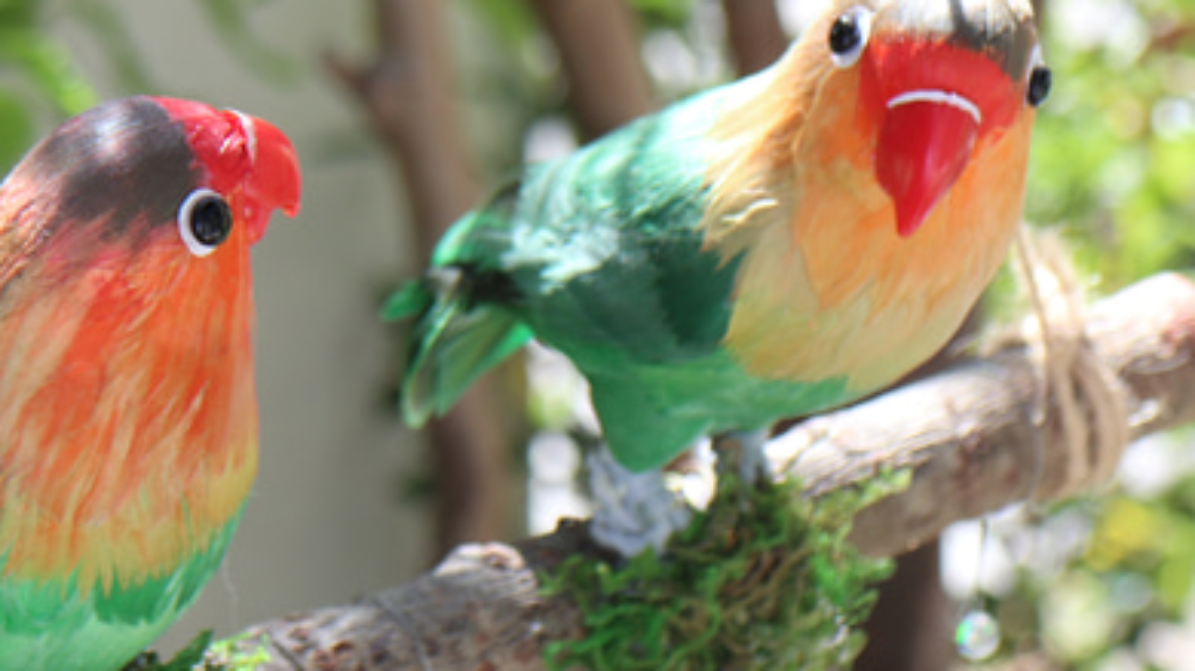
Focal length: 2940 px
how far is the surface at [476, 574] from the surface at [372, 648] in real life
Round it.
3 cm
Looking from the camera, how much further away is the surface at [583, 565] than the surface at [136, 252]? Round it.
8 cm
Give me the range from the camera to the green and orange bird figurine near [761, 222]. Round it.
43 cm
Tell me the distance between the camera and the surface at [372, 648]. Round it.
45 cm
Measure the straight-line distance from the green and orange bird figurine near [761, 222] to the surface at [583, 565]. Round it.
7 cm
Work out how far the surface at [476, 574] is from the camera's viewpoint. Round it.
47 cm
